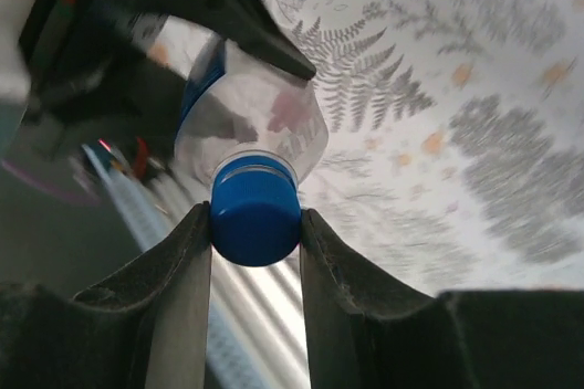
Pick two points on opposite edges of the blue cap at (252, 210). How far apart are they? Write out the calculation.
True size ≈ 2.8 cm
Endpoints: (210, 210), (300, 210)
Size in the image = 300 - 210 = 90 px
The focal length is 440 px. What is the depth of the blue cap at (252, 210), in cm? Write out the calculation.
Distance from the camera = focal length · true size / size in the image = 440 · 2.8 / 90 = 13.7 cm
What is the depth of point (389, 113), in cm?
37.4
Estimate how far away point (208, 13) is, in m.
0.173
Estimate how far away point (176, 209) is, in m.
0.484
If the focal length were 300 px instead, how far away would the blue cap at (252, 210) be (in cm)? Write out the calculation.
Distance from the camera = focal length · true size / size in the image = 300 · 2.8 / 90 = 9.3 cm
